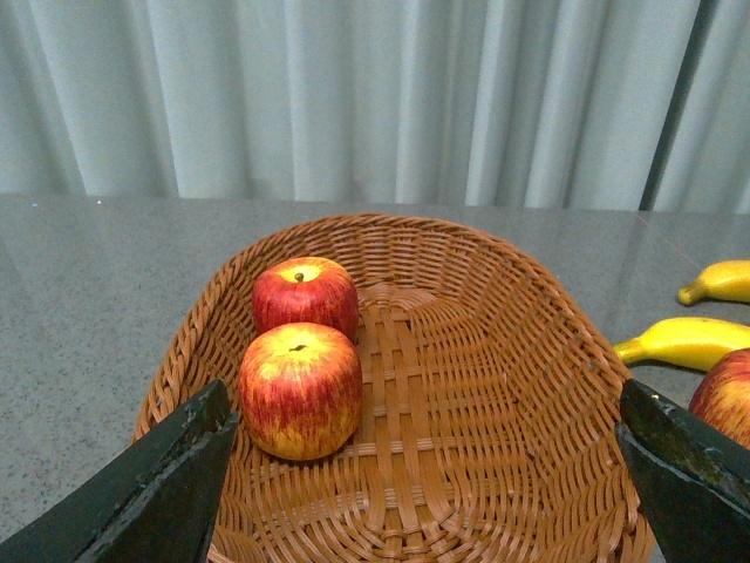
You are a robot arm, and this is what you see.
**If the gripper sweeps from the far left of the camera view to the far right, does it pass the yellower apple located at (301, 391) after or before passing its current position?**
before

**As seen from the camera, a string stretched from the yellower apple located at (301, 391) to the gripper would run in which direction, right or left?**
right

**Which of the redder apple located at (306, 297) or the yellower apple located at (301, 391) sits with a smaller gap to the image's upper border?**
the redder apple

